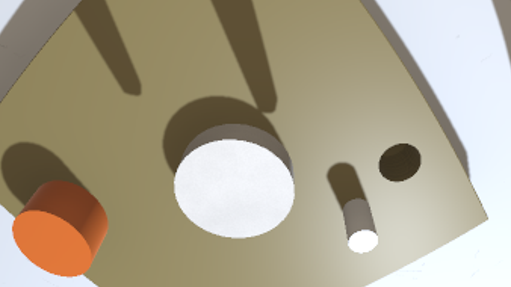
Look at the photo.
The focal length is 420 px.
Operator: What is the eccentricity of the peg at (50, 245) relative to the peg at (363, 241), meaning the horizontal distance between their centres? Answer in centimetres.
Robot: about 15 centimeters
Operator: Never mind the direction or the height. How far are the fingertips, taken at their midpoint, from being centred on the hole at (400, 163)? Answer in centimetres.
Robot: about 7 centimeters
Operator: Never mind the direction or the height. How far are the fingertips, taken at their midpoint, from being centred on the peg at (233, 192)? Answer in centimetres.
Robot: about 3 centimeters
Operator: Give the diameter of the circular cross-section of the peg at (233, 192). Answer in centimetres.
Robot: about 5 centimeters
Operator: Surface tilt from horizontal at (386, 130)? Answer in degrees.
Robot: about 0 deg
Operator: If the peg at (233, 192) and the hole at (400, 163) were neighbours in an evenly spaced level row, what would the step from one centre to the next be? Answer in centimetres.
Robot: about 8 centimeters
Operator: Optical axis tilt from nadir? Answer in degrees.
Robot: about 29 deg
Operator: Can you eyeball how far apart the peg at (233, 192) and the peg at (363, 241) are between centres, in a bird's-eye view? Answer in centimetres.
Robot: about 6 centimeters
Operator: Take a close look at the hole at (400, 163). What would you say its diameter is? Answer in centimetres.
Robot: about 2 centimeters
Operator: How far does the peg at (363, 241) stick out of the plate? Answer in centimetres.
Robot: about 2 centimeters
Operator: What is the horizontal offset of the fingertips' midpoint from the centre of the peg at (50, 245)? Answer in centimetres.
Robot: about 11 centimeters
